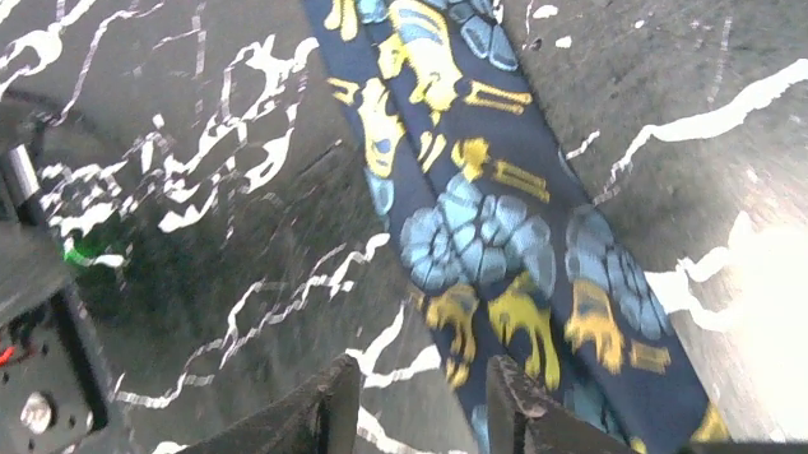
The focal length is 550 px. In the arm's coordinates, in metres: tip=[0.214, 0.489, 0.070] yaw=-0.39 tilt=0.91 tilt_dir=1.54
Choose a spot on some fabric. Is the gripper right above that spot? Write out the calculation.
Fabric: pixel (532, 290)
Where the gripper would land: (472, 349)
Offset right in the picture ≈ 0.022 m
Offset up in the picture ≈ 0.020 m
Picture right, in the arm's axes = (cos(yaw), sin(yaw)) = (cos(-0.39), sin(-0.39)) = (0.925, -0.380)
Picture up, in the arm's axes = (-sin(yaw), cos(yaw)) = (0.380, 0.925)
Move = offset right × picture right + offset up × picture up = 0.022 × (0.925, -0.380) + 0.020 × (0.380, 0.925) = (0.028, 0.010) m
New position = tip + move = (0.214, 0.489) + (0.028, 0.010) = (0.242, 0.499) m
Length of the move = √(0.028² + 0.010²) = 0.030 m
Lined up (within 0.02 m)? 0.030 ≥ 0.02, so no
